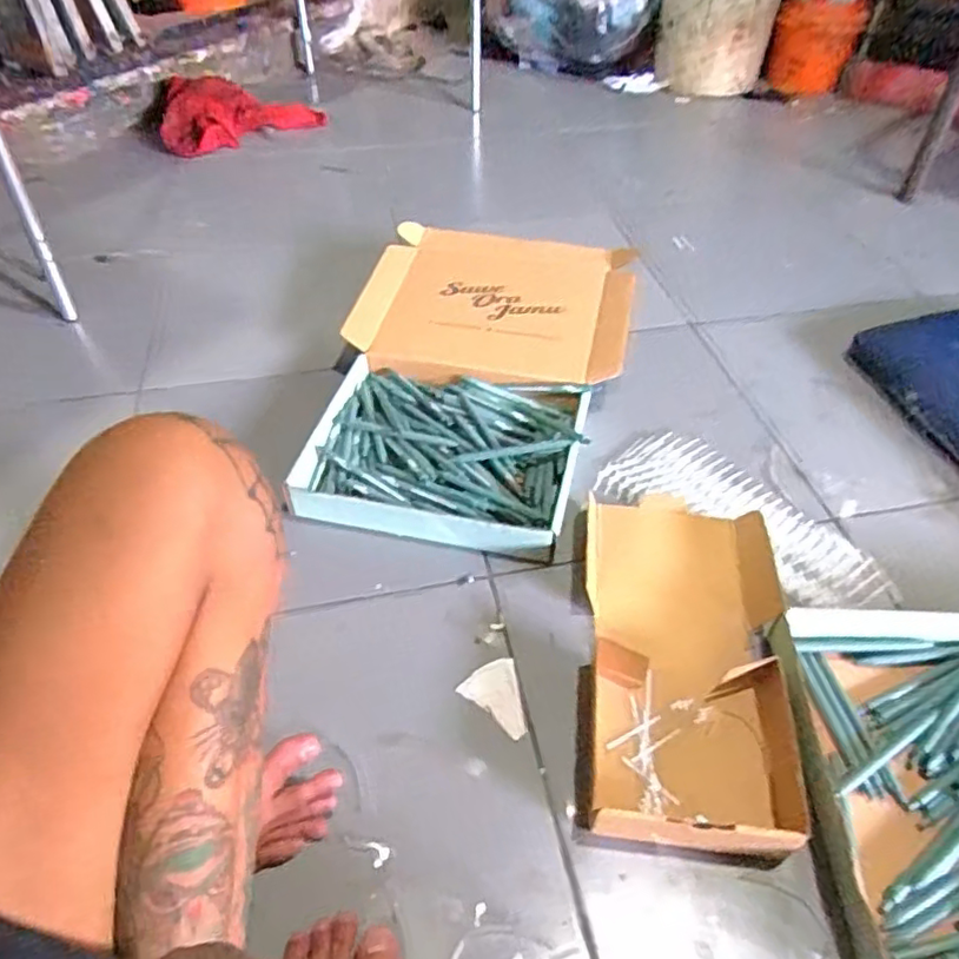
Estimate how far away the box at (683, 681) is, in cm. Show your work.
Endpoints: (676, 503), (683, 851)
Actual size ≈ 33.4 cm
Size in the image = √((683 - 676)² + (851 - 503)²) = 348 px
Focal length ≈ 700 px
Distance = focal length · actual size / size in the image = 700 · 33.4 / 348 = 67.2 cm
